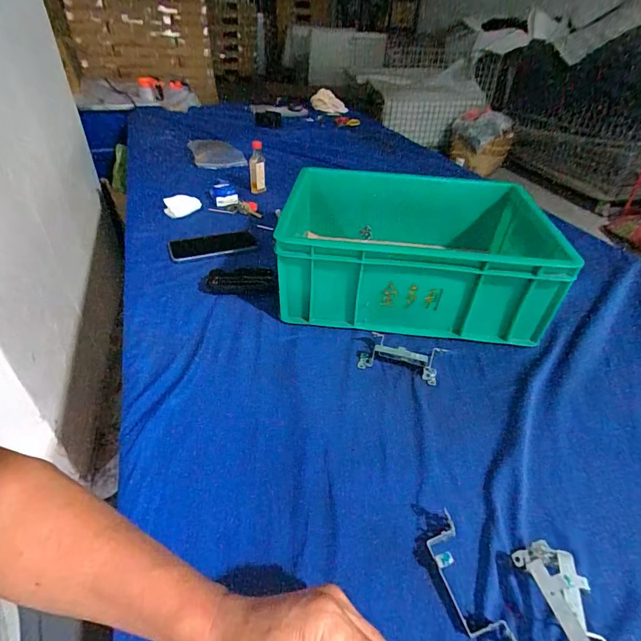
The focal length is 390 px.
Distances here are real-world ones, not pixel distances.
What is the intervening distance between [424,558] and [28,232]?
1.019 meters

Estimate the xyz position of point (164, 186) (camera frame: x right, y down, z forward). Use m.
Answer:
(-0.455, -0.390, 1.136)

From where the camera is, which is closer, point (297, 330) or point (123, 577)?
point (123, 577)

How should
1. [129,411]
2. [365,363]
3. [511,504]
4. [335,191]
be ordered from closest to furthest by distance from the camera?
1. [511,504]
2. [129,411]
3. [365,363]
4. [335,191]

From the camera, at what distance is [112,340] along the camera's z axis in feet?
4.597

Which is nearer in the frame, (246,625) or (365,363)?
(246,625)

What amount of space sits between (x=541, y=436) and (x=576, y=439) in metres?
0.040

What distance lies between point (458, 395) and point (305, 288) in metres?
0.251

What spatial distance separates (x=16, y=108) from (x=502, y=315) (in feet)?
4.109

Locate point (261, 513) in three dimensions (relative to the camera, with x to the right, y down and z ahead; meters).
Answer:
(-0.057, 0.188, 0.379)

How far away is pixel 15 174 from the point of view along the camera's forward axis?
0.893m

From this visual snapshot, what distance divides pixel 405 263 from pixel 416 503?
28.7 cm

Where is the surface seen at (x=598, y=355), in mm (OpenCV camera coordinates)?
(401, 50, 563)

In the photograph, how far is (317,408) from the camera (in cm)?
47.5

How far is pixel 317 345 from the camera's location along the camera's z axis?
0.558 meters

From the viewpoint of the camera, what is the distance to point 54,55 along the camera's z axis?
45.26 inches

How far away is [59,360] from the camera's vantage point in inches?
39.95

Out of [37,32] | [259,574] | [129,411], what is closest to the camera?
[259,574]

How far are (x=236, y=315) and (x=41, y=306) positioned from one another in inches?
25.38

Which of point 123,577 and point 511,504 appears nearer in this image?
point 123,577

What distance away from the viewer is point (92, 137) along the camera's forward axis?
1.436 metres

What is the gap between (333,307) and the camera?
0.574 m

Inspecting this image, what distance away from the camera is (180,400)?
468 millimetres
